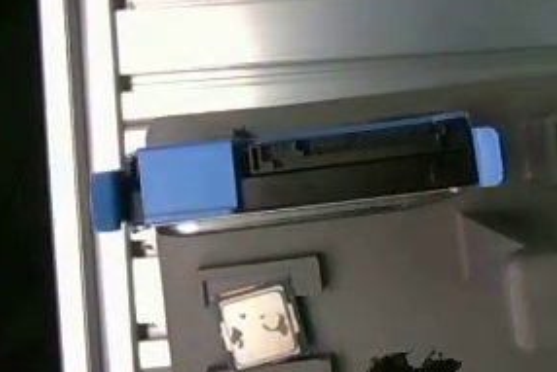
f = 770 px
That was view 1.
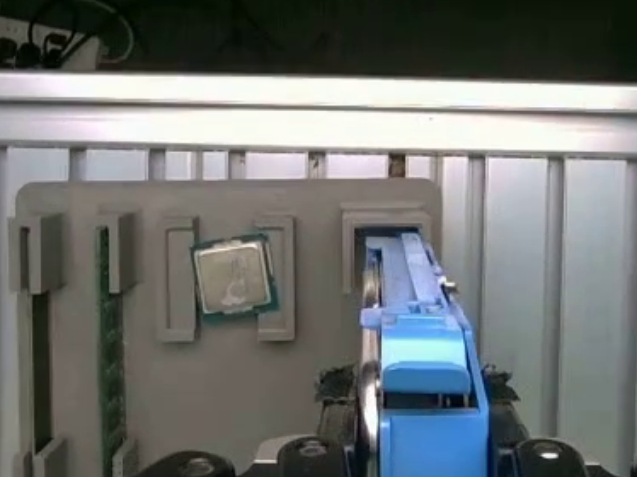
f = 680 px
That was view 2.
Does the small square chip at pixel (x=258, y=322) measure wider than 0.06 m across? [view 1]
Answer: Nope.
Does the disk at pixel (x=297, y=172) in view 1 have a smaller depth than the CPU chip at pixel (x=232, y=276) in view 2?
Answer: Yep.
